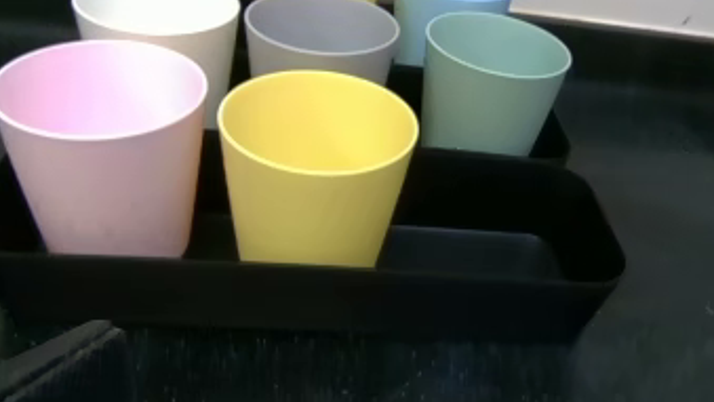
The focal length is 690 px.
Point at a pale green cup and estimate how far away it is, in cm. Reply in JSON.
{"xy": [472, 106], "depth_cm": 32.8}
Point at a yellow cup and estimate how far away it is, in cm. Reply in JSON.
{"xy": [319, 131], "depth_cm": 29.4}
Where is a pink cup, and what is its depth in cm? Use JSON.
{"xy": [100, 99], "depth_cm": 28.1}
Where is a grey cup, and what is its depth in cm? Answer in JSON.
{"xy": [314, 30], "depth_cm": 36.1}
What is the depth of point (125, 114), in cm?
28.9
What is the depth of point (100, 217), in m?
0.25
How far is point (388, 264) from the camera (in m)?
0.32
